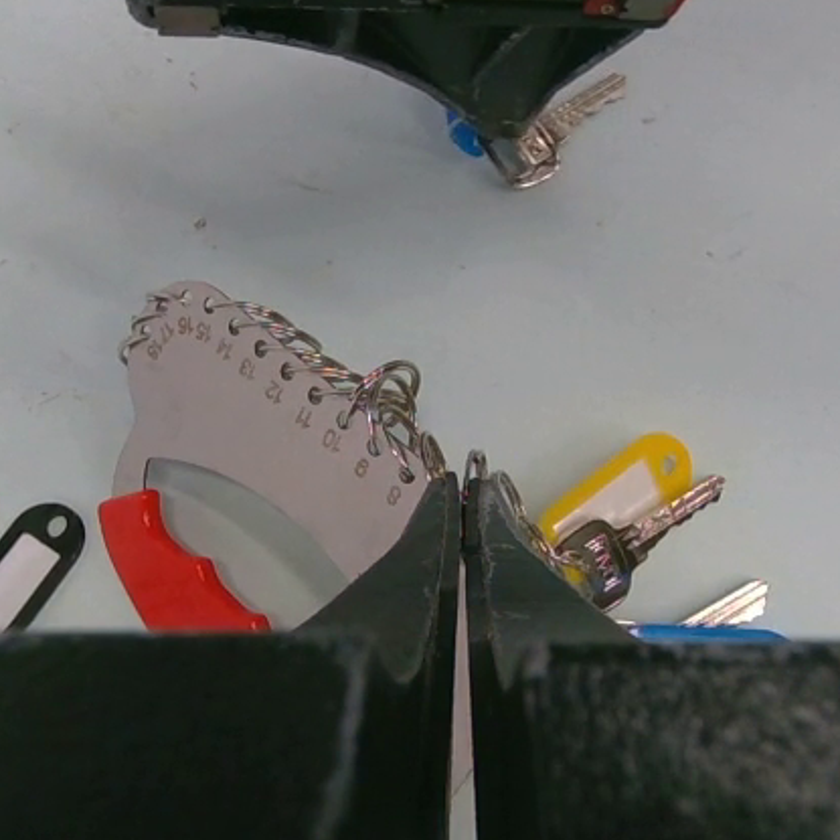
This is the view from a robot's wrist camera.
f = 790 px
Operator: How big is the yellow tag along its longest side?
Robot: 4.2 centimeters, roughly.
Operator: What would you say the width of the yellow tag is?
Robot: Maybe 1.6 centimeters.
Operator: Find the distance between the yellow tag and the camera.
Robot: About 20.1 centimeters.
